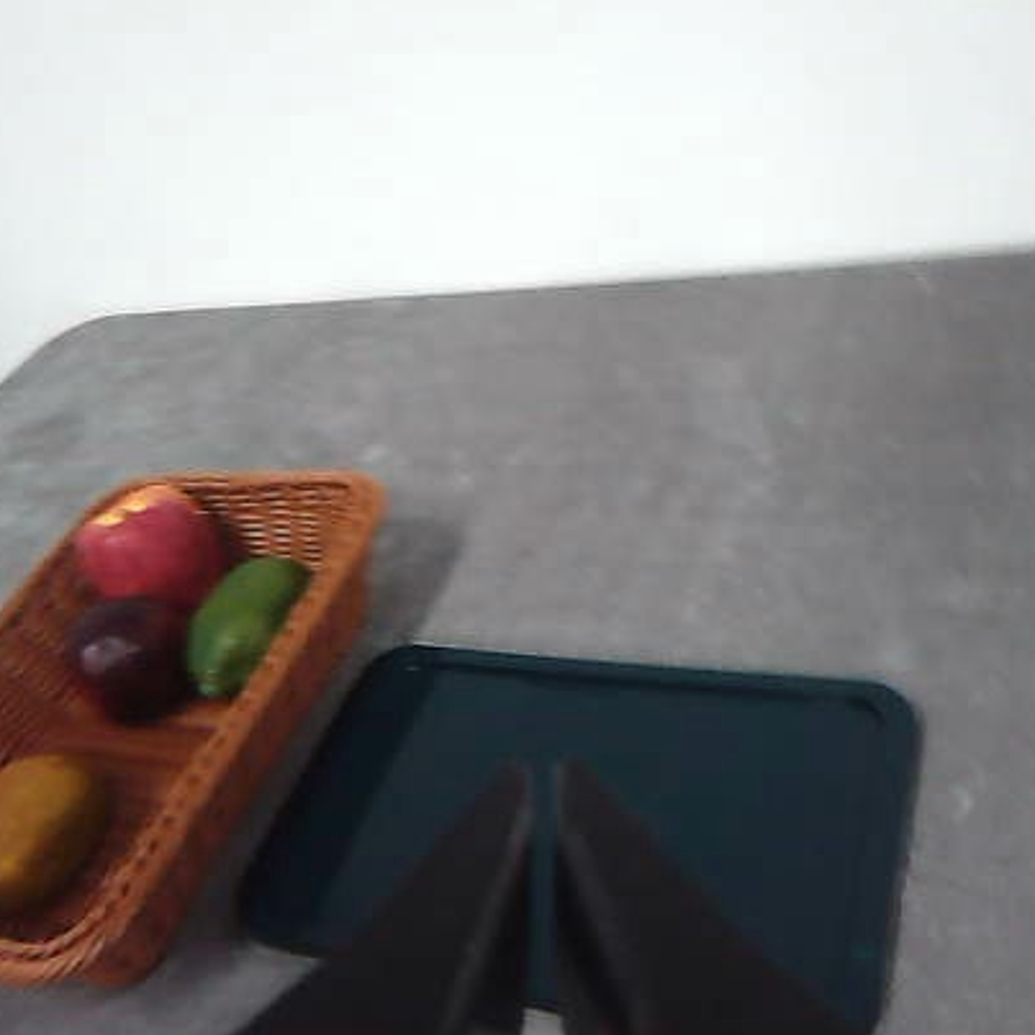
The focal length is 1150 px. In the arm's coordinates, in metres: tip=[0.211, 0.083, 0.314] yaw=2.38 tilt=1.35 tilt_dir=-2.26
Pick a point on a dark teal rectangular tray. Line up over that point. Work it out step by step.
Dark teal rectangular tray: at (769, 784)
Spot straight below the gripper: below the image
Gap right in the image: about 0.011 m
Gap up in the image: about 0.242 m
Image right, in the arm's axes = (cos(yaw), sin(yaw)) = (cos(2.38), sin(2.38)) = (-0.724, 0.690)
Image up, in the arm's axes = (-sin(yaw), cos(yaw)) = (-0.690, -0.724)
Move = gap right * image right + gap up * image up = 0.011 * (-0.724, 0.690) + 0.242 * (-0.690, -0.724) = (-0.175, -0.168) m
Target = tip + move = (0.211, 0.083) + (-0.175, -0.168) = (0.036, -0.085) m
Length of the move = sqrt((-0.175)^2 + (-0.168)^2) = 0.243 m
Lined up to begin with (within 0.02 m)? 0.243 >= 0.02, so no
